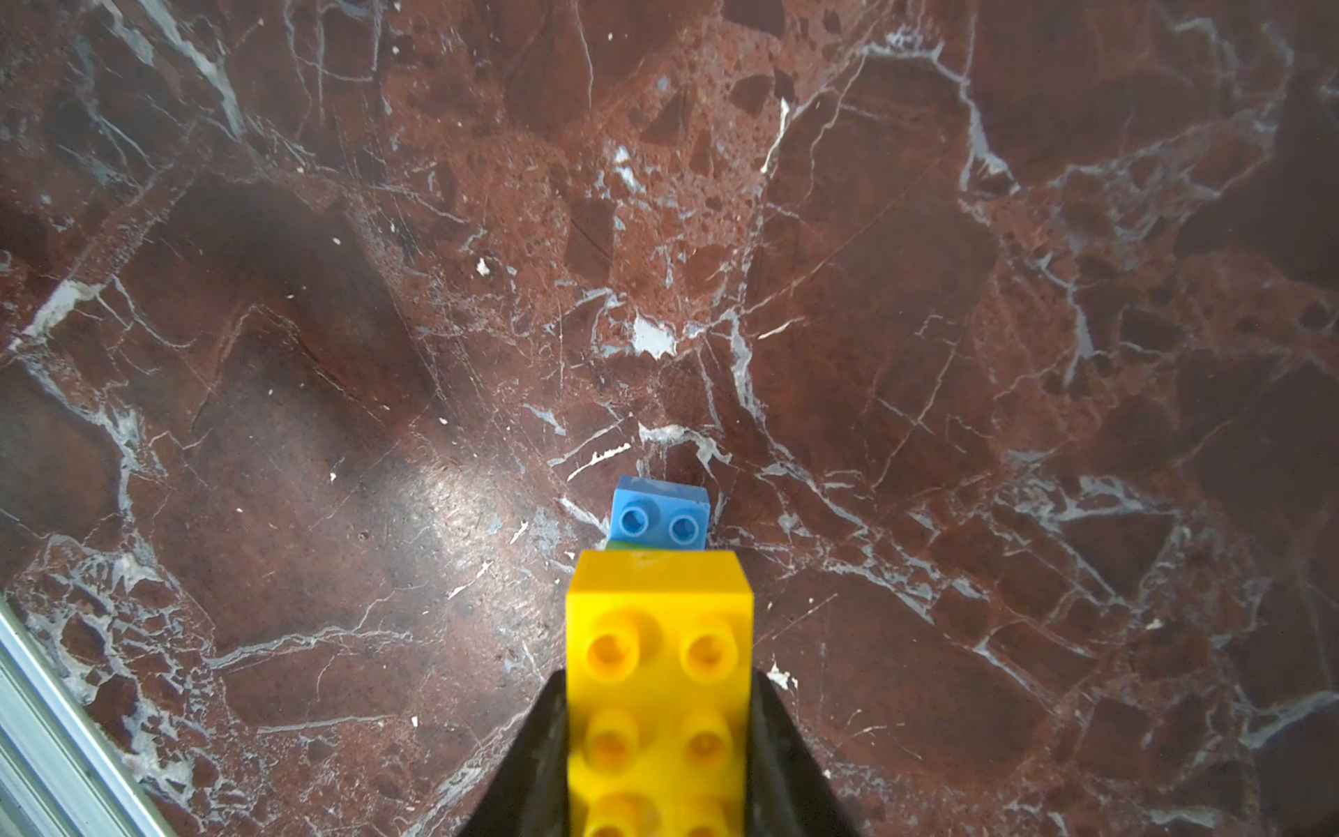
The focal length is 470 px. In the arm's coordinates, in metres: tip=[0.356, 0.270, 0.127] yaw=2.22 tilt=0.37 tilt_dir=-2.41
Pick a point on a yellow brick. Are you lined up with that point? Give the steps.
Yellow brick: at (657, 608)
Where the gripper would land: (657, 690)
Error right in the picture ≈ 0.000 m
Error up in the picture ≈ 0.021 m
Picture right, in the arm's axes = (cos(yaw), sin(yaw)) = (cos(2.22), sin(2.22)) = (-0.605, 0.797)
Picture up, in the arm's axes = (-sin(yaw), cos(yaw)) = (-0.797, -0.605)
Move = error right × picture right + error up × picture up = 0.000 × (-0.605, 0.797) + 0.021 × (-0.797, -0.605) = (-0.017, -0.013) m
New position = tip + move = (0.356, 0.270) + (-0.017, -0.013) = (0.339, 0.257) m
Distance to move = √((-0.017)² + (-0.013)²) = 0.021 m
Lined up (within 0.02 m)? 0.021 ≥ 0.02, so no
